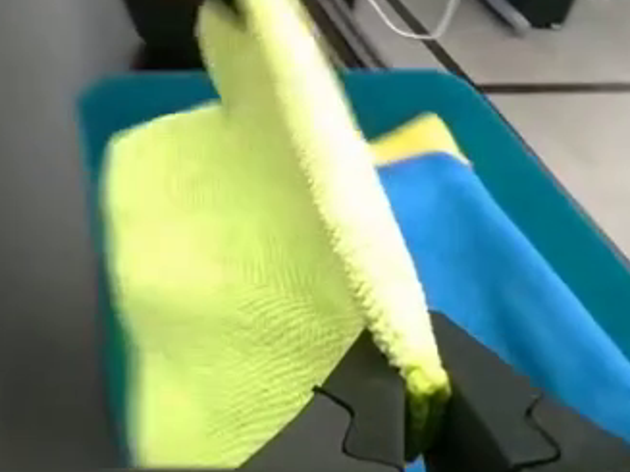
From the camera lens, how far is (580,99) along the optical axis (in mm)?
2041

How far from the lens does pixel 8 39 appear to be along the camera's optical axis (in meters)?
0.317

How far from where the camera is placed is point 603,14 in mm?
2475

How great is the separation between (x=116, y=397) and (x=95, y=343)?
23mm

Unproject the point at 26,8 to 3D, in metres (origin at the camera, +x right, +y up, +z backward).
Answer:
(-0.153, 0.121, -0.338)

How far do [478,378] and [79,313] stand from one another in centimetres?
18.2

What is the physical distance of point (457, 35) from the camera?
211.0cm

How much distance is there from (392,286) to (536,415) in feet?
0.108

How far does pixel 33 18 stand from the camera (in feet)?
1.090

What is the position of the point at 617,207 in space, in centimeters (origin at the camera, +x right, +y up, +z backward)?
(86.0, 8.2, -172.8)

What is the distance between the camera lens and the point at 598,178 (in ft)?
5.883

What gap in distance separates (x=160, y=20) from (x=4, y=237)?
0.526ft

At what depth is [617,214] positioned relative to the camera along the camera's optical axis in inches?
67.02

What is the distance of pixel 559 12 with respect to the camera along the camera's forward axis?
236.7 centimetres

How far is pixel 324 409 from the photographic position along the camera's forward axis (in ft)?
0.232

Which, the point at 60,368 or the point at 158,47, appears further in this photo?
the point at 158,47

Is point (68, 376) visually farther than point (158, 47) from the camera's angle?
No

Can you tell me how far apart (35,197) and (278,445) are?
22.4 cm

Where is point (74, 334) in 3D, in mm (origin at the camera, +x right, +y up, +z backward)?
(-83, -34, -221)

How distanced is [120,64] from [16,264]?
0.435 ft
